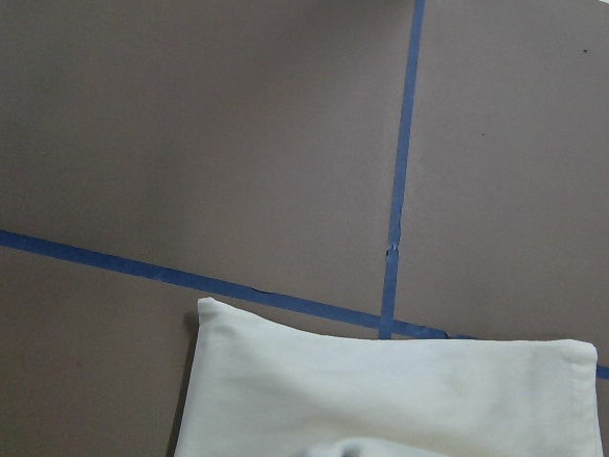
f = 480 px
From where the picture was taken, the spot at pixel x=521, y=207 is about 0.42 m away.
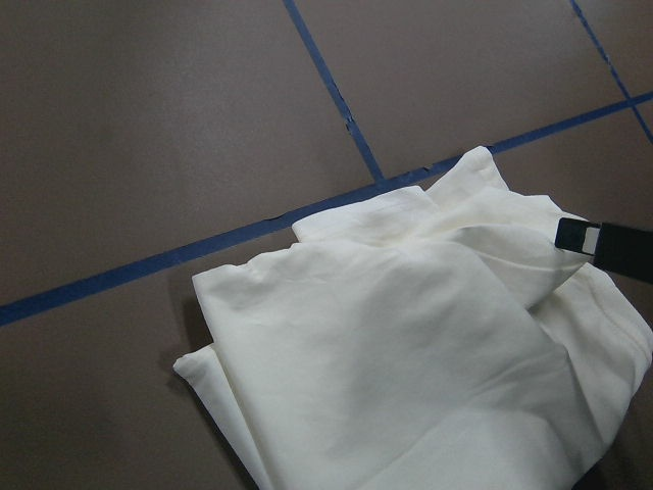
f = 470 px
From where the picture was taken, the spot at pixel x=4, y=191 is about 0.26 m away.
